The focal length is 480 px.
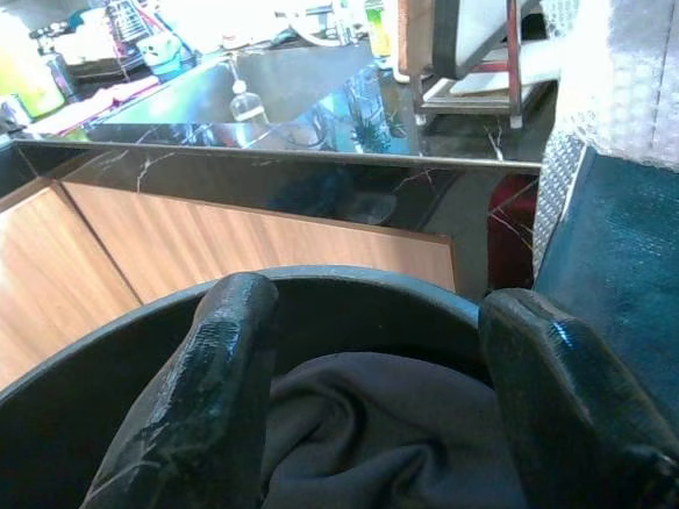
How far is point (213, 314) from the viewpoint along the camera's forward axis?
0.079 m

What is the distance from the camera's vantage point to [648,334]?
304 mm

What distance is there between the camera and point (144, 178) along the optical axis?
34.23 inches

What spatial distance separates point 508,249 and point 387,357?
327 millimetres

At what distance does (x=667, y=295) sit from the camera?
11.22 inches

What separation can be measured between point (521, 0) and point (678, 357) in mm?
331

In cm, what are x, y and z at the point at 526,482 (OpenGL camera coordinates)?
(3.2, -3.9, -8.1)

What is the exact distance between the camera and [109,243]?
1210mm

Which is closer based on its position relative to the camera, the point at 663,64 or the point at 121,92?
the point at 663,64

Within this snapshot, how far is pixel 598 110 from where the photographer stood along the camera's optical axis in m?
0.260

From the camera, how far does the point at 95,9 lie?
4.207ft

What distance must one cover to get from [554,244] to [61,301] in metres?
1.217

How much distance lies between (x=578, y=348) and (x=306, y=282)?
6.19 inches

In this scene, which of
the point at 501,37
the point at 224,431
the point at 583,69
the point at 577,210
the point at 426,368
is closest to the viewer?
the point at 224,431

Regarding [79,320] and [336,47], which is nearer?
[336,47]

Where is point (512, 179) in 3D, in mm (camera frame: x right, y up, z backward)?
(159, 69, -433)

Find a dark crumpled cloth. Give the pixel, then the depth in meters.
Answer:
(380, 437), 0.189 meters

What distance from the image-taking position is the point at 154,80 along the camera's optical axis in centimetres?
118.8
